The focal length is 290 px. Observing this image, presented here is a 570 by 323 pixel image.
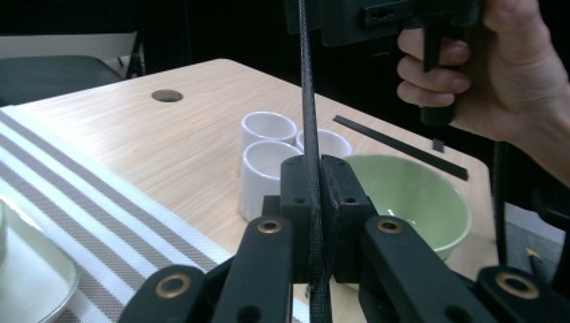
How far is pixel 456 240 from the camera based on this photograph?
0.20 m

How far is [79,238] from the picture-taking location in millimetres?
244

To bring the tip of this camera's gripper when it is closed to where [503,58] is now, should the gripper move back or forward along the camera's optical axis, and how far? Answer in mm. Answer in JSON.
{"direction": "forward", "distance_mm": 84}

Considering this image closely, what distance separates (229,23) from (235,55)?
0.14 meters

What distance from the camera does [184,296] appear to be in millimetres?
54

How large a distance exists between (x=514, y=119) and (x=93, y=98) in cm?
50.9

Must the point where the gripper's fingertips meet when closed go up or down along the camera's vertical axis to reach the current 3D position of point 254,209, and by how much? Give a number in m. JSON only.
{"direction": "down", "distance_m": 0.038}

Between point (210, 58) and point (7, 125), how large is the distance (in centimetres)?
124.8

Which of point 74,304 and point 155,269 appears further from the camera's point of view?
point 155,269

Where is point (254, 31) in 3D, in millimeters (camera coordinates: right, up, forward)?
(-136, 569, 1276)

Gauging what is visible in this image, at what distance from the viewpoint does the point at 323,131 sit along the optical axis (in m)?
0.34

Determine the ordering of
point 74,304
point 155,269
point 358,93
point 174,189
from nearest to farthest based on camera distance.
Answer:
point 74,304 → point 155,269 → point 174,189 → point 358,93

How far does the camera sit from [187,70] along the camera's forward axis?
585 millimetres

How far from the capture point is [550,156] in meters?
0.23

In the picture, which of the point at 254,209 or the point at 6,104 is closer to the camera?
the point at 254,209

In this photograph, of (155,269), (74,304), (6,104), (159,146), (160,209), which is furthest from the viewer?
(6,104)

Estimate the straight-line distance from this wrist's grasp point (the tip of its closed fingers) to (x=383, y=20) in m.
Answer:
0.09

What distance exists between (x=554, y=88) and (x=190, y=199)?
0.32 meters

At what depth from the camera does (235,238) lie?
27.8 centimetres

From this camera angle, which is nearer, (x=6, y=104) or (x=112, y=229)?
(x=112, y=229)

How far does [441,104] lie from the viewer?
0.736 ft

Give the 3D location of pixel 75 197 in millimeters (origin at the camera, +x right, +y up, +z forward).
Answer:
(-202, -34, 278)

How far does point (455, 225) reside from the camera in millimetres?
233

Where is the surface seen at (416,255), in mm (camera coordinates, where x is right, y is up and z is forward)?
(27, -20, 61)

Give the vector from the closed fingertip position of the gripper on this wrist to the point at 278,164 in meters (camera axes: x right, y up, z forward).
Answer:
(-0.017, 0.004, 0.198)

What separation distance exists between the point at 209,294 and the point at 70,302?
211mm

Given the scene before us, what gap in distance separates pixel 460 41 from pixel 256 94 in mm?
401
